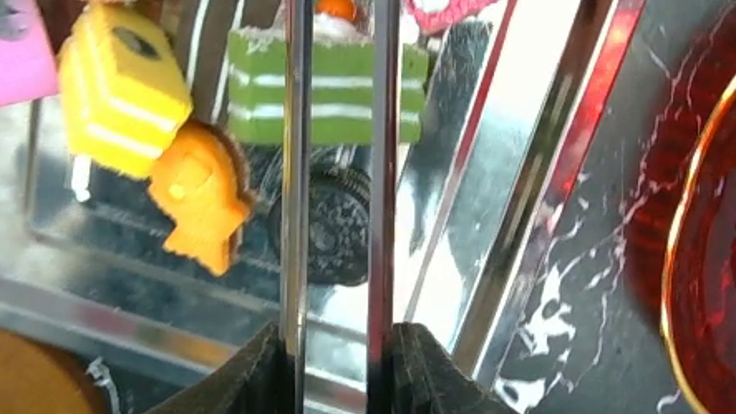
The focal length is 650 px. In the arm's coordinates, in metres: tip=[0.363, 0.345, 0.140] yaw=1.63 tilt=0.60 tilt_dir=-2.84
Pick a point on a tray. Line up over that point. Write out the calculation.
Tray: at (37, 242)
Spot straight below the gripper: (396, 215)
Error right in the image ≈ -0.160 m
Error up in the image ≈ -0.019 m
Image right, in the arm's axes = (cos(yaw), sin(yaw)) = (cos(1.63), sin(1.63)) = (-0.059, 0.998)
Image up, in the arm's axes = (-sin(yaw), cos(yaw)) = (-0.998, -0.059)
Move = error right × image right + error up × image up = -0.160 × (-0.059, 0.998) + (-0.019) × (-0.998, -0.059) = (0.028, -0.159) m
Goal = tip + move = (0.363, 0.345) + (0.028, -0.159) = (0.391, 0.186) m
Length of the move = √(0.028² + (-0.159)²) = 0.161 m
Lined up before moving (within 0.02 m)? 0.161 ≥ 0.02, so no
